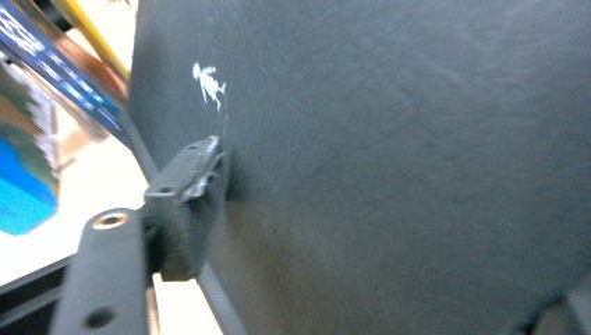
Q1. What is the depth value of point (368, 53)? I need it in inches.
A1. Approximately 2.8 inches.

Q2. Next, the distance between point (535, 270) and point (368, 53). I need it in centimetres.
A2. That's roughly 5.5 centimetres.

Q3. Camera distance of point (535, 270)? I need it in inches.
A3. Roughly 2.1 inches from the viewpoint.

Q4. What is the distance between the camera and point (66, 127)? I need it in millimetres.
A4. Depth: 265 millimetres.

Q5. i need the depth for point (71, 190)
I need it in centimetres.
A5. Looks like 21.6 centimetres.

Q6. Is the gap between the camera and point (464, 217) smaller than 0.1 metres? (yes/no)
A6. Yes

